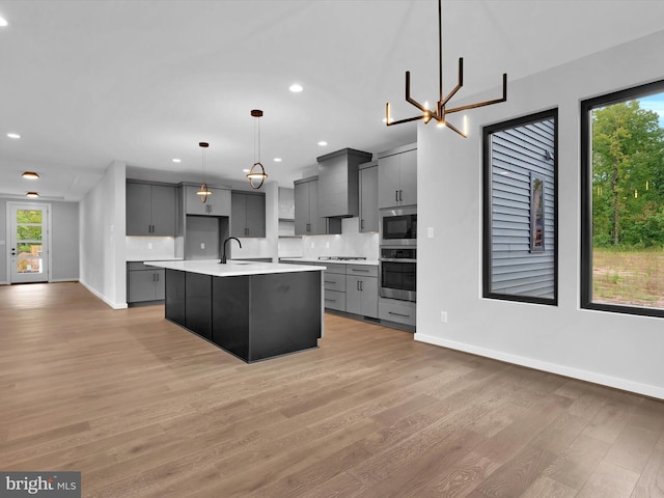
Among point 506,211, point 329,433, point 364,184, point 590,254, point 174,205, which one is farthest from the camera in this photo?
point 174,205

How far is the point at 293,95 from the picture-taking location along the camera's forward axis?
388cm

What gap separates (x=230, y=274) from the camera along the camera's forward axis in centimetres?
328

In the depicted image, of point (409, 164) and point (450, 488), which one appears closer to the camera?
point (450, 488)

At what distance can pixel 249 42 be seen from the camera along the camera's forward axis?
112 inches

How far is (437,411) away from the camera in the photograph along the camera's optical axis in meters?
2.55

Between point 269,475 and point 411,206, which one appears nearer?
point 269,475

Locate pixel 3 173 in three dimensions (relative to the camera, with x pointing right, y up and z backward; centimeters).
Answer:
(-674, 154, -775)

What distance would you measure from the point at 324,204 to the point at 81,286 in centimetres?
843

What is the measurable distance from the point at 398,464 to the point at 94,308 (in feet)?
22.5

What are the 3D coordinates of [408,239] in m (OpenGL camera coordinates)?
(0.98, 0.13, -4.86)

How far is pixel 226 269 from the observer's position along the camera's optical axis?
12.8ft

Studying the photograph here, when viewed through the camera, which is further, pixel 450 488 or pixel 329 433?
pixel 329 433

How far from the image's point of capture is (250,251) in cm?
886

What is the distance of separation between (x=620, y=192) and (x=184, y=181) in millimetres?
7799

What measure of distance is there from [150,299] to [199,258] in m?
1.37

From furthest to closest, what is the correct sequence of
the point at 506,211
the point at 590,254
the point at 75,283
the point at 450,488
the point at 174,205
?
the point at 75,283 → the point at 174,205 → the point at 506,211 → the point at 590,254 → the point at 450,488

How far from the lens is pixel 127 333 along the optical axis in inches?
192

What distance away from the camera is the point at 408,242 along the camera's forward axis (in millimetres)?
4844

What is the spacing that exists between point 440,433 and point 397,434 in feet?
0.85

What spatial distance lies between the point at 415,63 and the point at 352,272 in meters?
3.21

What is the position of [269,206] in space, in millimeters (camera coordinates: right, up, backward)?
(-1456, 974, -8750)

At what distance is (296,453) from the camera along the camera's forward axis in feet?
6.66
